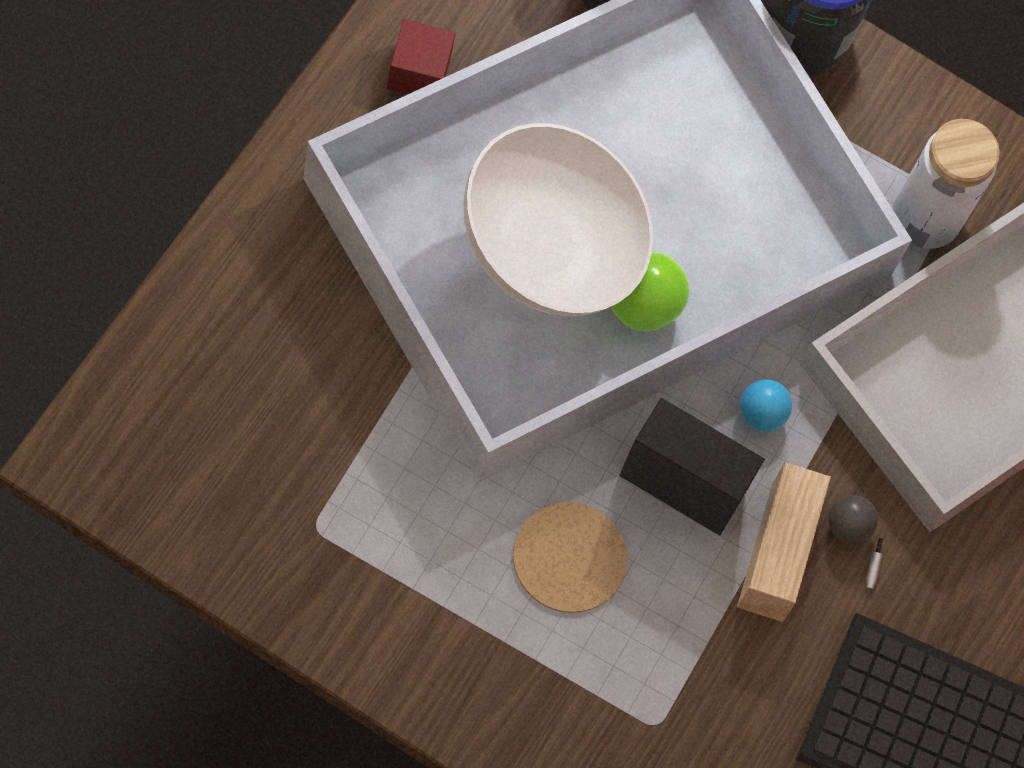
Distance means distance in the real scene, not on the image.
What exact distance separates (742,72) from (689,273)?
0.637ft

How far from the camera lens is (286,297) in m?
2.632

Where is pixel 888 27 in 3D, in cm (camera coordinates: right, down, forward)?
(42.8, -40.5, 364.9)

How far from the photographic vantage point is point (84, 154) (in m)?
3.488

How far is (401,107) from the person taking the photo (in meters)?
2.619

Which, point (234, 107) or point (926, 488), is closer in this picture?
point (926, 488)

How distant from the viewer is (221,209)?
265.2cm

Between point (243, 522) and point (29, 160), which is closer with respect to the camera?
point (243, 522)

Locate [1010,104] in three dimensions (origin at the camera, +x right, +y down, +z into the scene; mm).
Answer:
(564, -316, 3632)

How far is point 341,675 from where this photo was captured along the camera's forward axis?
252.7 cm

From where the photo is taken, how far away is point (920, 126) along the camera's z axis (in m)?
2.749

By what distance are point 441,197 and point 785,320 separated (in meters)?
0.304

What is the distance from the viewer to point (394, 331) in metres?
2.623

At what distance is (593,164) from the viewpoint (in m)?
2.624

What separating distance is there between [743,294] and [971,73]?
1058 mm

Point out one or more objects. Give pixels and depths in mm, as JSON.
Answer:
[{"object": "jar", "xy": [947, 182], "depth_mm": 2591}, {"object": "ball", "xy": [853, 519], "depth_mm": 2578}]

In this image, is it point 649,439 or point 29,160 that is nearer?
point 649,439

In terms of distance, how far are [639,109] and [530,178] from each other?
0.501 feet
